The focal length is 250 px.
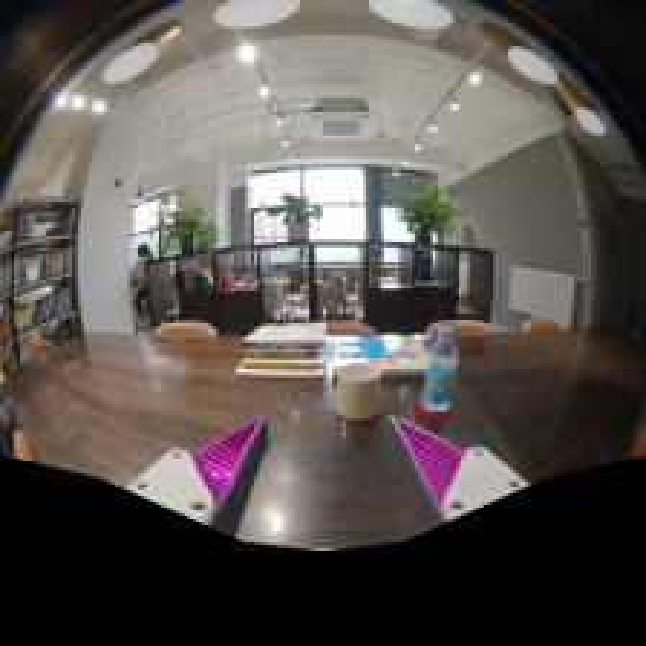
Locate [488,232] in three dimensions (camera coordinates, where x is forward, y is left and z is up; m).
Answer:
(3.822, -3.151, 1.721)

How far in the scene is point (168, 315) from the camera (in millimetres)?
1954

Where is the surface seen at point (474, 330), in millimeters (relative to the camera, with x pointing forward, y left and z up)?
(1044, -714, -38)

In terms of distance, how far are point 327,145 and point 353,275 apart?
332.2cm

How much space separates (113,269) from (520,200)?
582.9 centimetres

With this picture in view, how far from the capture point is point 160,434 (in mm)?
378

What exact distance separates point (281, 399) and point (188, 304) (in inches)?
65.27

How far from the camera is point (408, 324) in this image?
182.7 centimetres

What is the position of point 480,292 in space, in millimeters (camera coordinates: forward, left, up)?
(1956, -1413, 267)

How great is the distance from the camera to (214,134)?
397.3 cm

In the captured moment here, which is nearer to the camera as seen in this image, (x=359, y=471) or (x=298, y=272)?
(x=359, y=471)

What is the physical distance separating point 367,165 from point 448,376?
663.8 centimetres

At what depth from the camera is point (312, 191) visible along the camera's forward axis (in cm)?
580.6

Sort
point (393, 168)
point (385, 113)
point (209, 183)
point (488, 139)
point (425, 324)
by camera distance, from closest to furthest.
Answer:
point (425, 324) < point (488, 139) < point (385, 113) < point (209, 183) < point (393, 168)

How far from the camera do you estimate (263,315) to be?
1.852 meters

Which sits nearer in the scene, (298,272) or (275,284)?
(275,284)

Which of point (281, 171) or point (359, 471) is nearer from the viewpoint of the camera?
point (359, 471)

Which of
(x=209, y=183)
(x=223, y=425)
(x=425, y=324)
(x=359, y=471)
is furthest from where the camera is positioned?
(x=209, y=183)

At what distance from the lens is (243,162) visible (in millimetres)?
5236

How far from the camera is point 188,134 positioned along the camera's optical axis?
3562 mm

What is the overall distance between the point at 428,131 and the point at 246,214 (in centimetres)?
493.4

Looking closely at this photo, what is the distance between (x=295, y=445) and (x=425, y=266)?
5023 mm

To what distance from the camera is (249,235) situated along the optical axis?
6.106 metres
